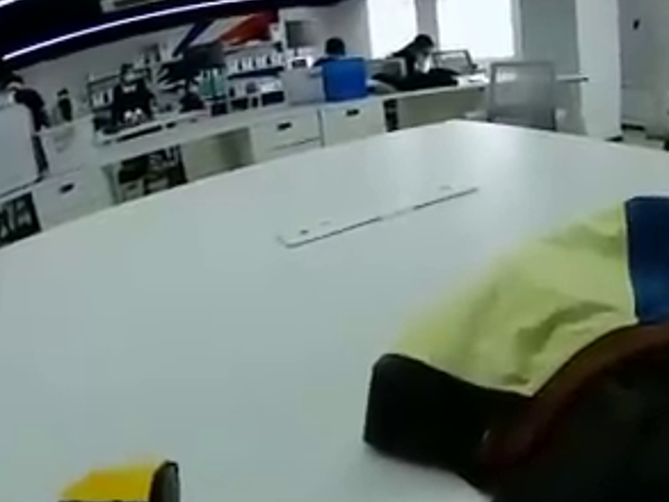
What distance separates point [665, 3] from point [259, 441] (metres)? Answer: 5.391 metres.
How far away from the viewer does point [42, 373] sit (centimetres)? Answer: 40.6 centimetres.
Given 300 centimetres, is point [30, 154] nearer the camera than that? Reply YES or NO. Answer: YES.
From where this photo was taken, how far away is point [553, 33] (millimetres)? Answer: 3823 millimetres.
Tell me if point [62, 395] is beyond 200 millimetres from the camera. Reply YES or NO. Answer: YES.
